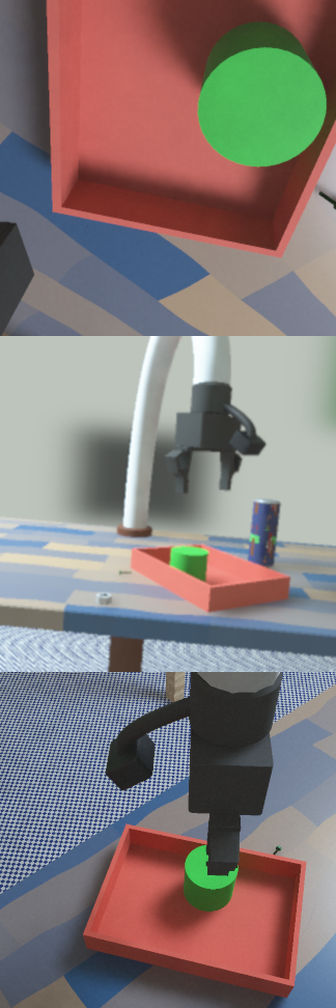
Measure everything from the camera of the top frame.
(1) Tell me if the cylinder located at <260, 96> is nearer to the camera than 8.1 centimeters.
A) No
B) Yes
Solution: A)
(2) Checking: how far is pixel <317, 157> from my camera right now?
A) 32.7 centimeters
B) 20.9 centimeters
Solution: B)
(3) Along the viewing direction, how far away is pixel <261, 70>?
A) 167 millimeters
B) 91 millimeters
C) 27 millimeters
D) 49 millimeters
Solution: A)
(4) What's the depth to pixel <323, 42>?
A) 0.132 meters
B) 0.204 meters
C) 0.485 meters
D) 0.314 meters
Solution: B)
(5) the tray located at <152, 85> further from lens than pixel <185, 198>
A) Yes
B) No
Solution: B)
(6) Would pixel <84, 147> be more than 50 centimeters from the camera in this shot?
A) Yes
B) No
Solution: B)
